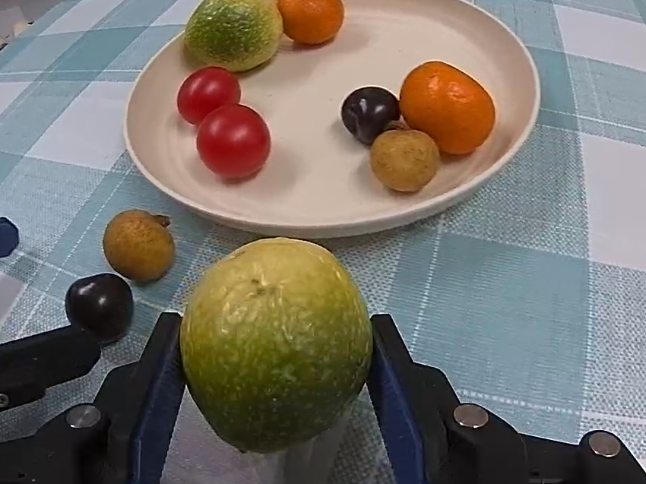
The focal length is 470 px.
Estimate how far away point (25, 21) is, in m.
2.081
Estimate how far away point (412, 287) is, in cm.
17.3
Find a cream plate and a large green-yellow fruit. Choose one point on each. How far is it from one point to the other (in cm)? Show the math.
Cream plate: at (520, 69), depth ≈ 20.9 cm
Large green-yellow fruit: at (277, 373), depth ≈ 9.5 cm
Gap across the image ≈ 16.6 cm
Depth gap = 20.9 - 9.5 = 11.4 cm
Total distance = √(gap across the image² + depth gap²) = √(16.6² + 11.4²) = 20.1 cm
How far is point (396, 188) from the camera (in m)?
0.190
